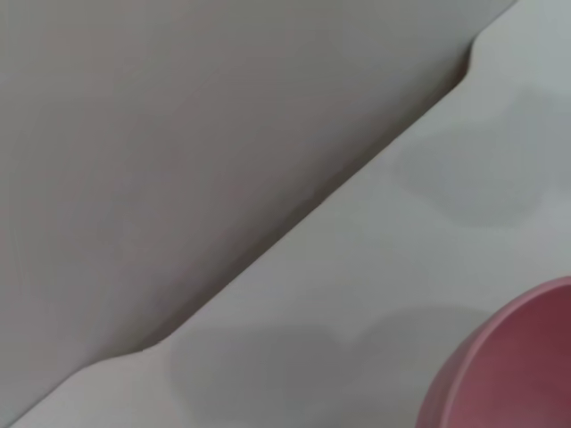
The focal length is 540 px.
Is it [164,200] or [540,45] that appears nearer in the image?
[164,200]

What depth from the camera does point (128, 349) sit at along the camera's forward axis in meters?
0.360

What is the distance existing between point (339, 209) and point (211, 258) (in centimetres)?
9.5

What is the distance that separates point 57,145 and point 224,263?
171 millimetres

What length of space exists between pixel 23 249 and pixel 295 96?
17.5cm

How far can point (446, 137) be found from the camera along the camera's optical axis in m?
0.401

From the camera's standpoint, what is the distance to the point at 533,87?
415mm

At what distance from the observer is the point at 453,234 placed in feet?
1.162

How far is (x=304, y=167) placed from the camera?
15.16 inches

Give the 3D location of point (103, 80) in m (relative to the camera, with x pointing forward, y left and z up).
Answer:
(0.232, 0.075, 0.058)

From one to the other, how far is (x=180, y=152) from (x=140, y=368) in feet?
0.452

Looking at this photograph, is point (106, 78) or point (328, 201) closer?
point (106, 78)

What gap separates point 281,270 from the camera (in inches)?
14.05

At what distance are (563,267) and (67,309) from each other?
0.951ft

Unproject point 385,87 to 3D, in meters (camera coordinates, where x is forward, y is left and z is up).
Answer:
(0.402, -0.078, 0.095)

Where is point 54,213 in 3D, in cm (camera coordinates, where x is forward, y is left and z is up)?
(25.5, 10.5, 0.1)

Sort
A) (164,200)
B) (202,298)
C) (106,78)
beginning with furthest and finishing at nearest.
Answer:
(202,298) → (164,200) → (106,78)

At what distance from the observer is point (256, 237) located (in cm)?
39.3

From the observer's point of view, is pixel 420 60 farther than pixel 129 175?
Yes

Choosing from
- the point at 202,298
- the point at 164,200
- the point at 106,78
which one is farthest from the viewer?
the point at 202,298

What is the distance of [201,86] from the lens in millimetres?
273

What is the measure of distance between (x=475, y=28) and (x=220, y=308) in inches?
12.10

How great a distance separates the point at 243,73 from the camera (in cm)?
28.9
